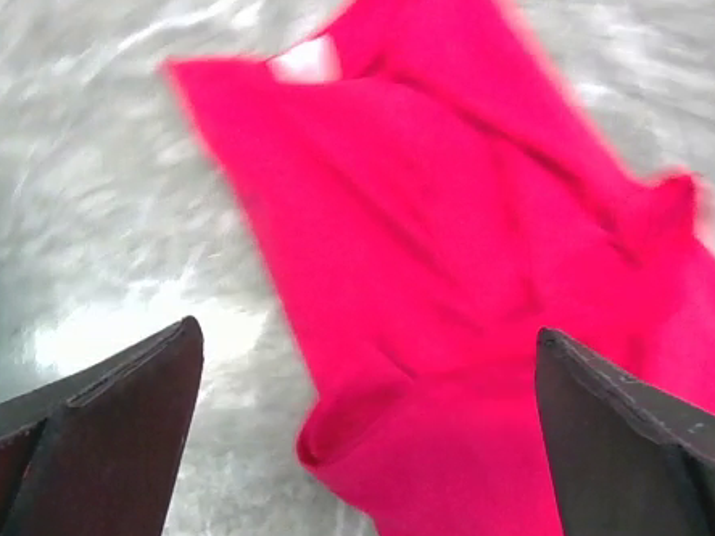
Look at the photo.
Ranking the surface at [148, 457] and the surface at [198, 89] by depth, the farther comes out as the surface at [198, 89].
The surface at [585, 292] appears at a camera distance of 34 cm.
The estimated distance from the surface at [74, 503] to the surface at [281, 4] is 33 cm.
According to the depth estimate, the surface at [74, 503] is 9 cm from the camera.
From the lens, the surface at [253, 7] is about 36 cm away.
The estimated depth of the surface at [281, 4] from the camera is 36 cm.
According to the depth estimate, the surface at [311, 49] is 36 cm from the camera.
